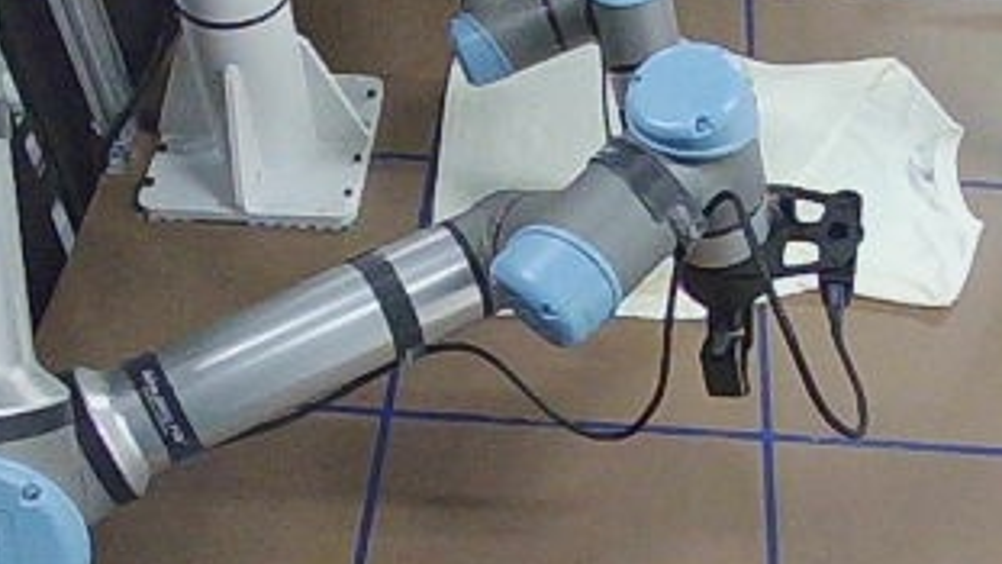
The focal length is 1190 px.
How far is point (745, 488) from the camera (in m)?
1.198
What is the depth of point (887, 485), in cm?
119.7
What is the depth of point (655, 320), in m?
1.321
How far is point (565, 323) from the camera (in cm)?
71.3
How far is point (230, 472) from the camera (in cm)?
120.3
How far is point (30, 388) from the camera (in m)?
0.609
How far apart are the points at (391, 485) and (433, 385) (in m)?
0.133
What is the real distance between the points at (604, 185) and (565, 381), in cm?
56.7
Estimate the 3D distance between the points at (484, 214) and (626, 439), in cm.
45.0
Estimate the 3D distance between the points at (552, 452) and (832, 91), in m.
0.674
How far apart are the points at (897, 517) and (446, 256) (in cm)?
59.3
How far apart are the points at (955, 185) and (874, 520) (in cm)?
50.3
